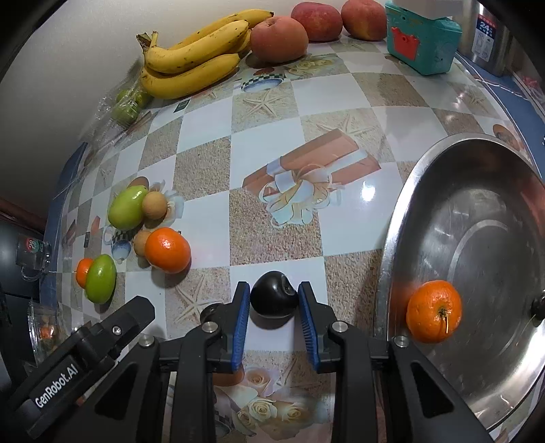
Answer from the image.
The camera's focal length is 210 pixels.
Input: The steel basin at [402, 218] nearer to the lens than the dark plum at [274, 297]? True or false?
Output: true
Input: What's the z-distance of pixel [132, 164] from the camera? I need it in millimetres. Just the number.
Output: 228
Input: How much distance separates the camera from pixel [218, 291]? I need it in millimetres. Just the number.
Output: 149
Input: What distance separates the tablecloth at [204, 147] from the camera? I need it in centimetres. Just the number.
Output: 19.0
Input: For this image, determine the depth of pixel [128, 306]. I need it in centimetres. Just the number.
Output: 10.1
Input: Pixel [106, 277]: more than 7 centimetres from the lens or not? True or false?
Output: true
